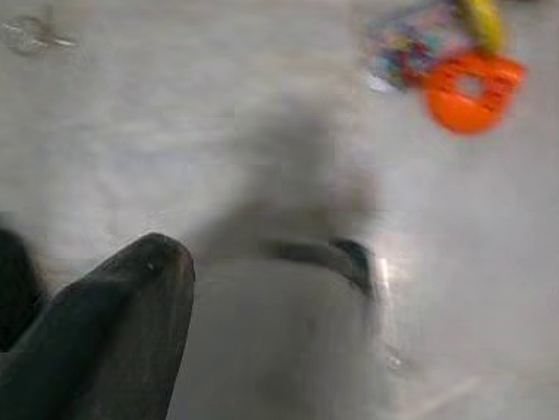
Camera distance of the point at (297, 119)?
1. 88.0 cm 2. 44.7 cm 3. 62.7 cm

3

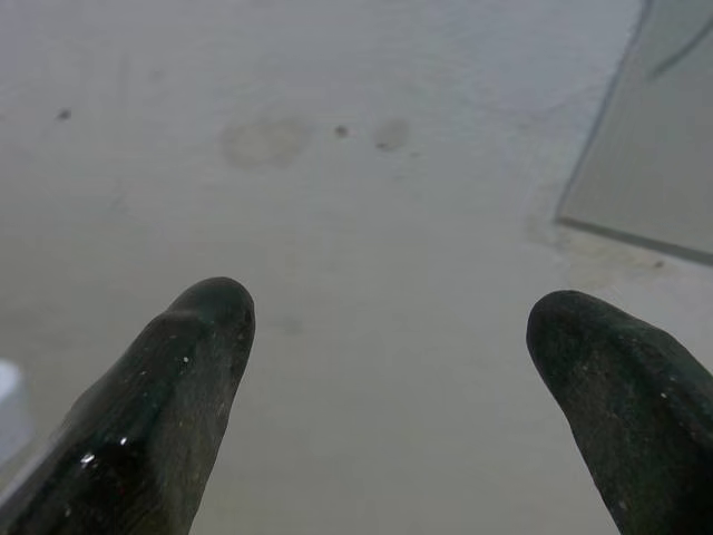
Camera distance of the point at (250, 181)?
1. 125.2 cm 2. 39.4 cm 3. 22.1 cm 4. 70.2 cm

2

